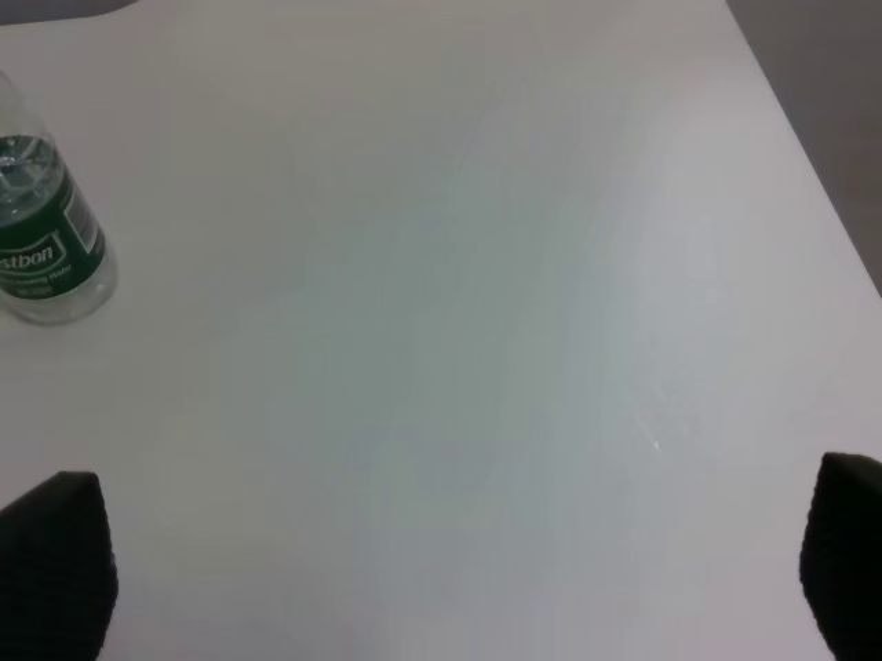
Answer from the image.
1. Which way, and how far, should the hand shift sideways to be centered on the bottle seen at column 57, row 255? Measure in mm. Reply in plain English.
The lateral move that lines the hand up with the bottle seen at column 57, row 255 is 169 millimetres left.
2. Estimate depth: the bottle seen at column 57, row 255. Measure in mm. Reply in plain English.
The estimated depth of the bottle seen at column 57, row 255 from the camera is 365 millimetres.
